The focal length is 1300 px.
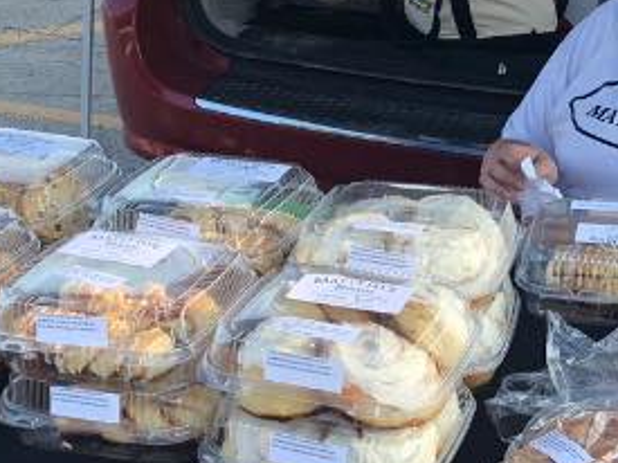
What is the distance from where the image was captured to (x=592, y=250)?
1.57 m

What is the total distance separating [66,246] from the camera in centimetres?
151

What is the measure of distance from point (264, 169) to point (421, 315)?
538 mm

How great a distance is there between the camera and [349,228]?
1.49 m

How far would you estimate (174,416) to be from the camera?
4.44 ft

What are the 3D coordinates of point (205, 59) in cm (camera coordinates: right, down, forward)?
(-24, -40, 308)

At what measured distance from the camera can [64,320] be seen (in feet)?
4.47

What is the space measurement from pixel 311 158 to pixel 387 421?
1711mm

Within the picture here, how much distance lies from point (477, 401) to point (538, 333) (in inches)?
7.5

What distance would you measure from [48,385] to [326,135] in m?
1.55

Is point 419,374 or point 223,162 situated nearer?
point 419,374

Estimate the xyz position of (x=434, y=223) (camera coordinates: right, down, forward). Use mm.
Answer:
(147, -9, 1508)

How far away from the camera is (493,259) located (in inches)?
58.0

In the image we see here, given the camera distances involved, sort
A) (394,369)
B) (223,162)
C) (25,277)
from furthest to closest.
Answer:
(223,162), (25,277), (394,369)

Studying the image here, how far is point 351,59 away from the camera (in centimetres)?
311

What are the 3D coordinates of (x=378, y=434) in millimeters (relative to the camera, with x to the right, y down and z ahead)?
(66, 191, 1223)

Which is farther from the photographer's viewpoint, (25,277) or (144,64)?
(144,64)

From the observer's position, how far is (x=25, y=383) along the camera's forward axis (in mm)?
1411

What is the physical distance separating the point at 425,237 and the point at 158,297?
0.30 m

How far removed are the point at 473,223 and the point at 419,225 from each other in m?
0.07

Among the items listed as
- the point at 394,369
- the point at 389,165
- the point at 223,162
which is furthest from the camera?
the point at 389,165

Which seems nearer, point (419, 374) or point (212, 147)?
point (419, 374)

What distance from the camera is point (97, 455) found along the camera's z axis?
4.49 ft
